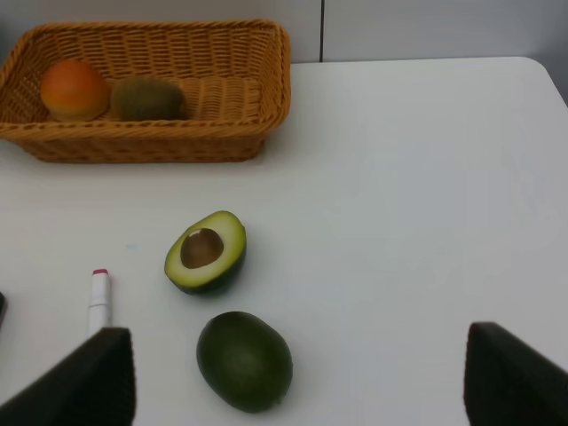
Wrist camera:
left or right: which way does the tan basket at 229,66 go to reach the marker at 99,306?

left

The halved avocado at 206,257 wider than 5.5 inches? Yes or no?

no

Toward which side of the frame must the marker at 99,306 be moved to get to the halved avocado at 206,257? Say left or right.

right

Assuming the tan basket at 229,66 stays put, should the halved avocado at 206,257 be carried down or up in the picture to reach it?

up

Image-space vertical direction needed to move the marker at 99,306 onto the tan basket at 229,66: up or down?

up

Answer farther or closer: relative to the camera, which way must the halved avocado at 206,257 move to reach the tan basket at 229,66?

farther

